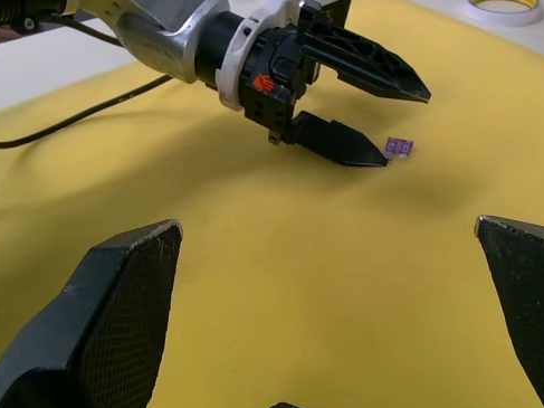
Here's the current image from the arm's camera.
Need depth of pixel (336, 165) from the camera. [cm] 30.5 cm
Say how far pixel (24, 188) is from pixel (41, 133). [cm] 6.0 cm
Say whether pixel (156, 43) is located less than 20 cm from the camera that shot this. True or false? false
